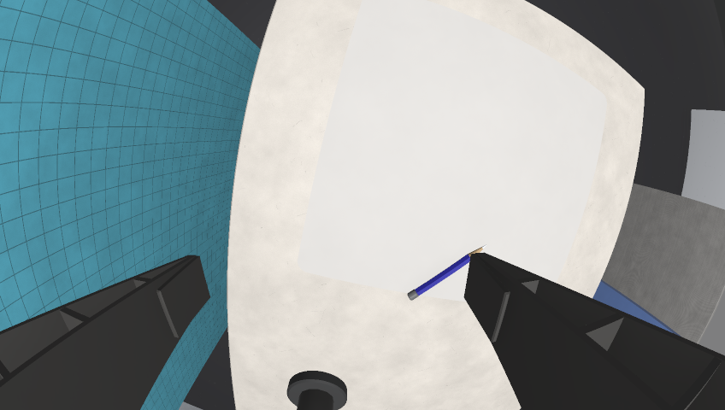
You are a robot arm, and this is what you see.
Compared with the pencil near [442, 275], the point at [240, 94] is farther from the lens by 43.0 cm.
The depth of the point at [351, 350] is 32.7 cm.
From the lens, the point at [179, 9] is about 32.7 cm away.
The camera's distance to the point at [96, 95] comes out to 22.6 cm.
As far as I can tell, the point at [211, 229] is 74.0 cm from the camera.
